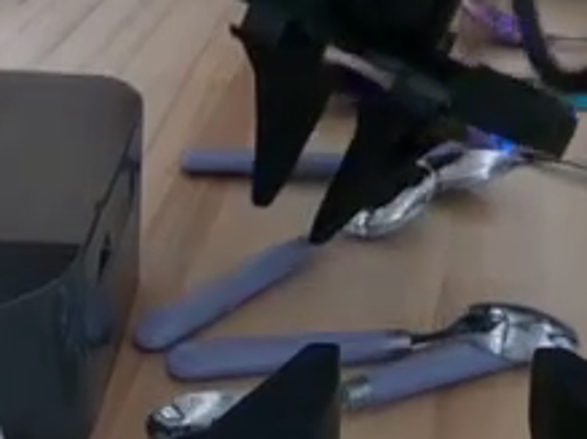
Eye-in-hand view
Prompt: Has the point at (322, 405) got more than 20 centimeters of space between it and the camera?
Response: No

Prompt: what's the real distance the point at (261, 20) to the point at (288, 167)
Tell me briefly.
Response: Around 6.7 centimeters.

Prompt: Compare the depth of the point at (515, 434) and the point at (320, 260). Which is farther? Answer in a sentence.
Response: That's the point at (320, 260).

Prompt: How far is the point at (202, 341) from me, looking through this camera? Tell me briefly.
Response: Close to 34.6 centimeters.

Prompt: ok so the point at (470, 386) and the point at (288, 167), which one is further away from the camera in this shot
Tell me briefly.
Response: The point at (288, 167), by depth.

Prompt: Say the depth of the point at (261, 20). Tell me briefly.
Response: Around 35.7 centimeters.

